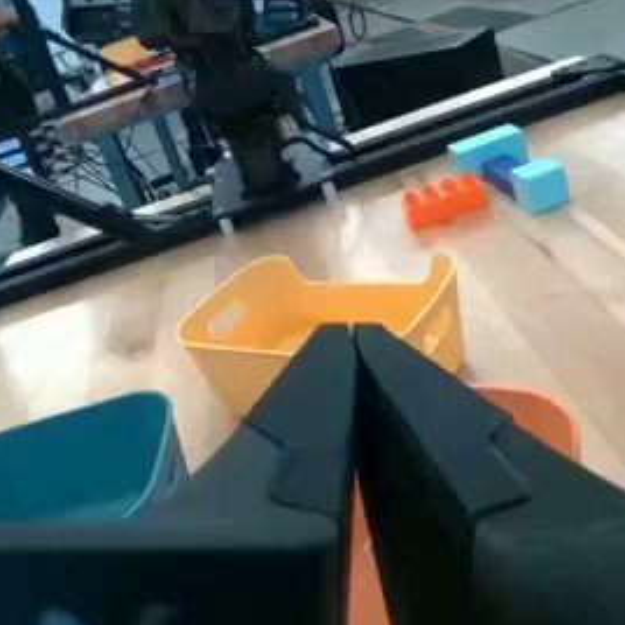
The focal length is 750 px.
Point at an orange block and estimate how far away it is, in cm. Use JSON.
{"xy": [446, 197], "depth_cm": 60.0}
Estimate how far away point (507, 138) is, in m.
0.647
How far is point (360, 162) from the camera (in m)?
0.756
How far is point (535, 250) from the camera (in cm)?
50.8
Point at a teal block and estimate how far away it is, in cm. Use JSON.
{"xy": [500, 143], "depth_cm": 64.6}
